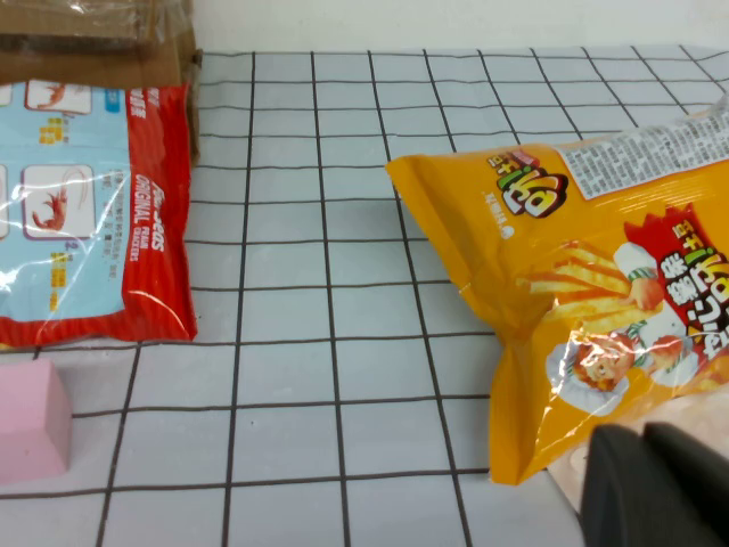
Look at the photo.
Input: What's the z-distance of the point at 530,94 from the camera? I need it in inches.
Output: About 22.5 inches from the camera.
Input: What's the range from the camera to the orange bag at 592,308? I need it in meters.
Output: Approximately 0.297 meters.
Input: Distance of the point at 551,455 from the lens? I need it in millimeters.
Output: Roughly 291 millimeters.
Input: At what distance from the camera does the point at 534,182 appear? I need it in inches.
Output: Maybe 12.8 inches.
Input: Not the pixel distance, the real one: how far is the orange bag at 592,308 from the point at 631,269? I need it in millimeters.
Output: Just about 27 millimeters.
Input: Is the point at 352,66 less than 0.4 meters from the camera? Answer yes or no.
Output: No.
